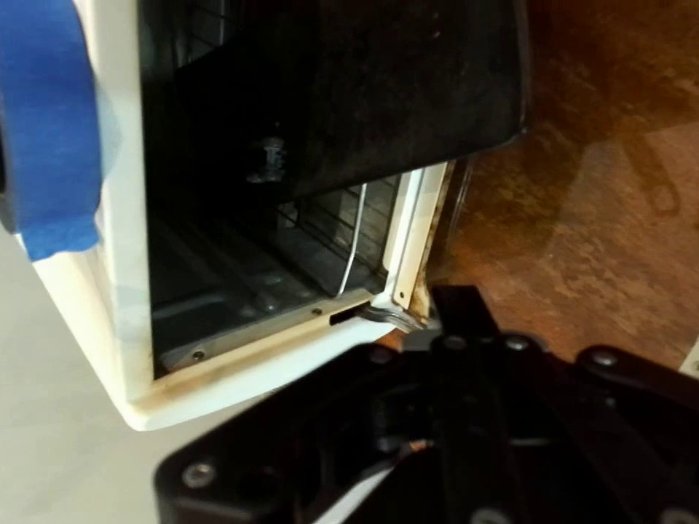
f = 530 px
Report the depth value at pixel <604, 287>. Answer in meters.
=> 0.267 m
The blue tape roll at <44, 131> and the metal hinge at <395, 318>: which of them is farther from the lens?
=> the metal hinge
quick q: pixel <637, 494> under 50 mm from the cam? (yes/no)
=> no
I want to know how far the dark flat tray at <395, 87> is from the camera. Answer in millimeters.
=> 232 mm
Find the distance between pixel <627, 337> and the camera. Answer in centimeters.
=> 26.5 cm
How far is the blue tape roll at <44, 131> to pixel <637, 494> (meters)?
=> 0.179 m
